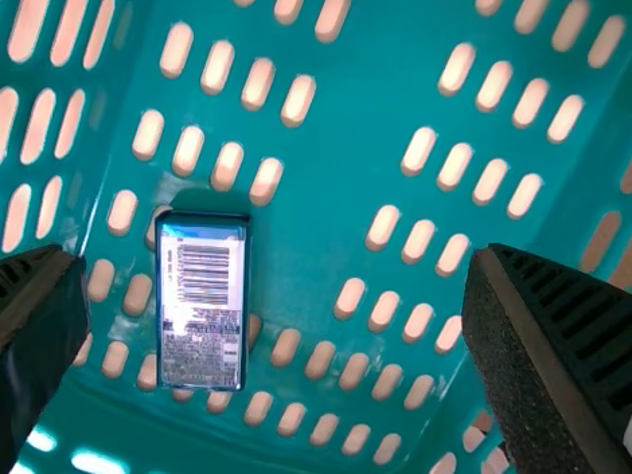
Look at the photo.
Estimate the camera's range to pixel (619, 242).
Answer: Pixel (619, 242) sits about 198 millimeters away.
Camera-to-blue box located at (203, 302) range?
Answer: Looks like 220 millimeters.
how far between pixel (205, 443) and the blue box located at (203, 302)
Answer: Close to 90 millimeters.
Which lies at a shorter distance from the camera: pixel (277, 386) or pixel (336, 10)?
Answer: Pixel (336, 10), by the look of it.
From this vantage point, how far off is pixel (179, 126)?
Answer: Its depth is about 220 millimeters.
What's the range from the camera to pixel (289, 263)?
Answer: Approximately 242 millimeters.
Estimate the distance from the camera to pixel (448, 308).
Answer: Estimated at 253 millimeters.
